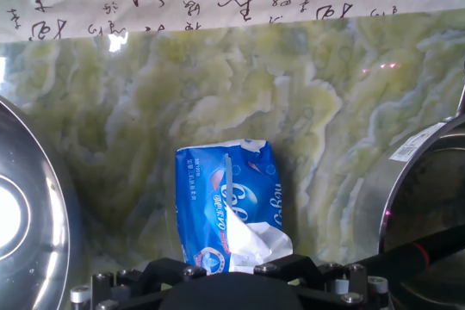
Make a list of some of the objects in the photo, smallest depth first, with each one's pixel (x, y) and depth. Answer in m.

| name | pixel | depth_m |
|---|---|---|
| white paper with writing | [405, 151] | 0.336 |
| blue tissue pack | [241, 175] | 0.376 |

